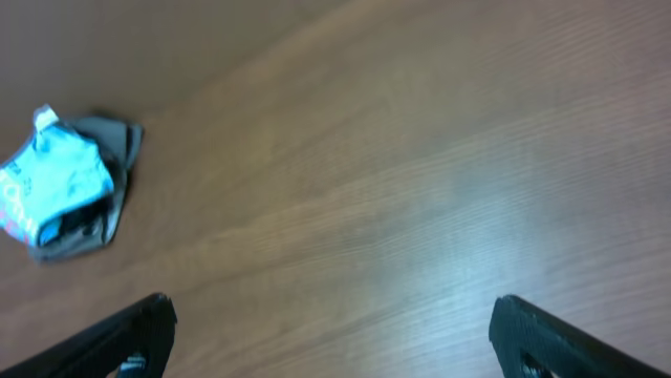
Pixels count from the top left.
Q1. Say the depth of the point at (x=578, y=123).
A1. That's 14.3 inches.

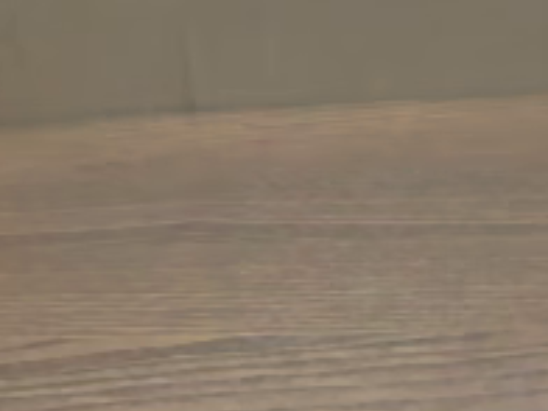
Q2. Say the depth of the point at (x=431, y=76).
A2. That's 24.4 inches.

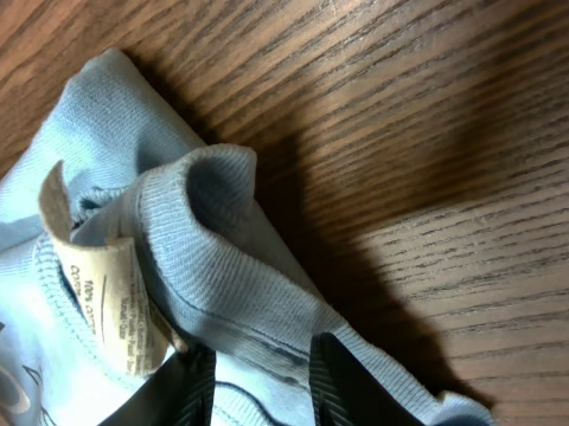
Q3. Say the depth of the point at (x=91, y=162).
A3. That's 4.0 inches.

